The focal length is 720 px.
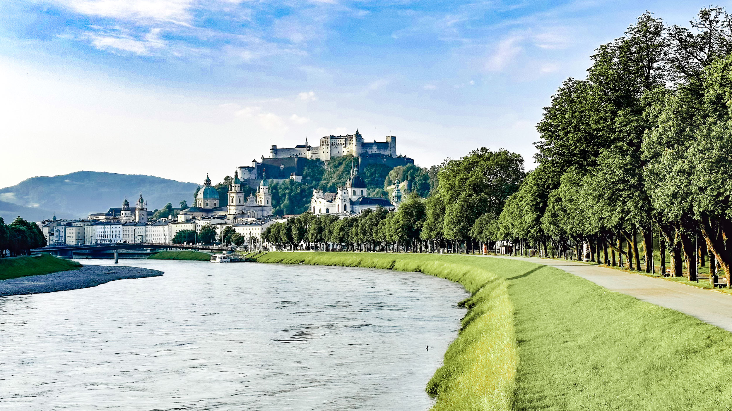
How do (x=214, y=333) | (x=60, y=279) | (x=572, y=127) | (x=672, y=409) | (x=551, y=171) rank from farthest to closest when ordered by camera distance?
(x=60, y=279) > (x=551, y=171) > (x=572, y=127) > (x=214, y=333) > (x=672, y=409)

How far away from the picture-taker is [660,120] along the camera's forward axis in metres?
32.0

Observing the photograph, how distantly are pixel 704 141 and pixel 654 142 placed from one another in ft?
15.5

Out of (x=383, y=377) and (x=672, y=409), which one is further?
(x=383, y=377)

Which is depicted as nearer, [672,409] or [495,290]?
[672,409]

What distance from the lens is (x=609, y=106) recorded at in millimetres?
42250

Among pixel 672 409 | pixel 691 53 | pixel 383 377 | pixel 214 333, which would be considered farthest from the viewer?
pixel 691 53

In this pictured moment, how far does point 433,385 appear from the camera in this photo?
67.7 feet

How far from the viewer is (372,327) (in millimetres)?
34344

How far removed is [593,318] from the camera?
2247cm

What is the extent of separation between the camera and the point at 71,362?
26.0 metres

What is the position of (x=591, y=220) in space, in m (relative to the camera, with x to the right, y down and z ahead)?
(14.20, 0.95, 45.47)

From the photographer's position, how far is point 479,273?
199 ft

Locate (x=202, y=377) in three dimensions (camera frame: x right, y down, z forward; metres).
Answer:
(-5.21, 5.51, 23.08)

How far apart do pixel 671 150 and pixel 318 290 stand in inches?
1348

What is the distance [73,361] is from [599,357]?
18688 mm

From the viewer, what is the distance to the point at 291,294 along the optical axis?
56.1 m

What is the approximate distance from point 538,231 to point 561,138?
659 inches

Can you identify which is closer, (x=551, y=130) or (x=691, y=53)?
(x=691, y=53)

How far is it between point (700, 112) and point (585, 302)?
10.8 metres

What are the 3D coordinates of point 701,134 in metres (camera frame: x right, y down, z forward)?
(13.28, -2.81, 28.59)

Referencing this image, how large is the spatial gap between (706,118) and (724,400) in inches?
847

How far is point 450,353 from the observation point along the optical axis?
25094 mm
